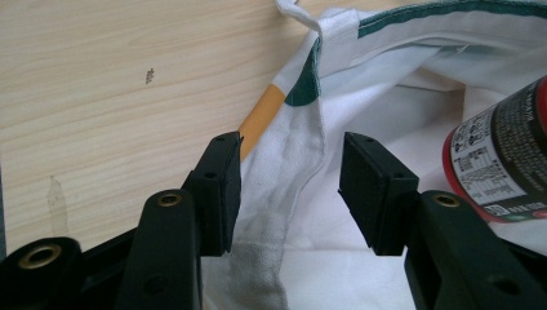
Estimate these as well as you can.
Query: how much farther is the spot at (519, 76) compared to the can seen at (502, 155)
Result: 7.4 cm.
